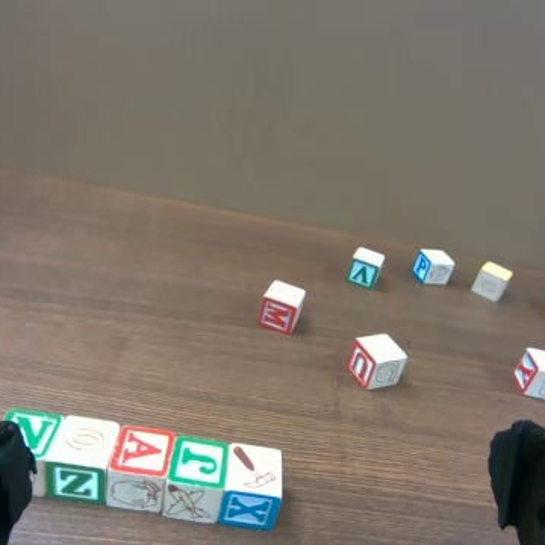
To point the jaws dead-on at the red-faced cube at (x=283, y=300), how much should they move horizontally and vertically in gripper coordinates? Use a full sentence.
Aligning the claw with the red-faced cube at (x=283, y=300) in the tool frame takes 1.2 centimetres right and 12.7 centimetres down.
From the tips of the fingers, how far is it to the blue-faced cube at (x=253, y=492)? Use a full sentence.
The gap between the jaw tips and the blue-faced cube at (x=253, y=492) is about 17.1 centimetres.
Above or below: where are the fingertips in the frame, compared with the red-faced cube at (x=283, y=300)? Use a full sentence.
In the frame, the fingertips are below the red-faced cube at (x=283, y=300).
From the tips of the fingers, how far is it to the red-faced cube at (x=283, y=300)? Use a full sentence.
The gap between the jaw tips and the red-faced cube at (x=283, y=300) is about 31.3 centimetres.
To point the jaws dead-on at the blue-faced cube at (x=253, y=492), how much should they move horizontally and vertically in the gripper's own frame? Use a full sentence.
The sideways and vertical offset from the gripper's axis to the blue-faced cube at (x=253, y=492) is 0.7 centimetres left and 13.6 centimetres down.
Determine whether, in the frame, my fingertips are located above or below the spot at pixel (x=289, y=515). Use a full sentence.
The fingertips appear above the spot at pixel (x=289, y=515) in the frame.
